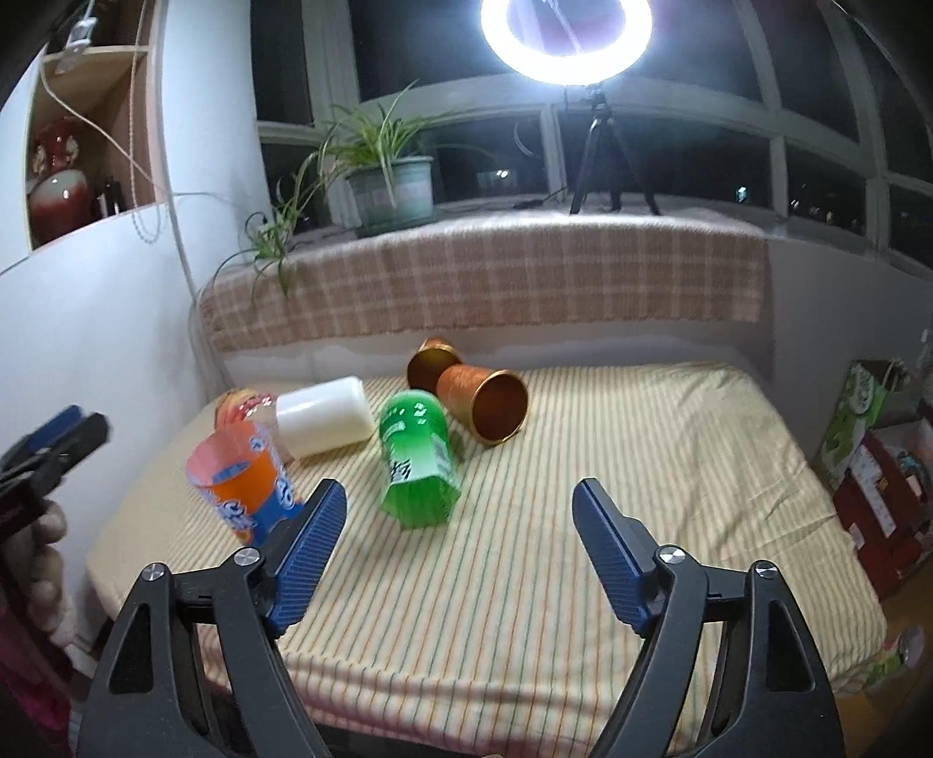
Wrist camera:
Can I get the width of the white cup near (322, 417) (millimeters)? 68
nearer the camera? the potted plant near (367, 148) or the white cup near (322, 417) white cup
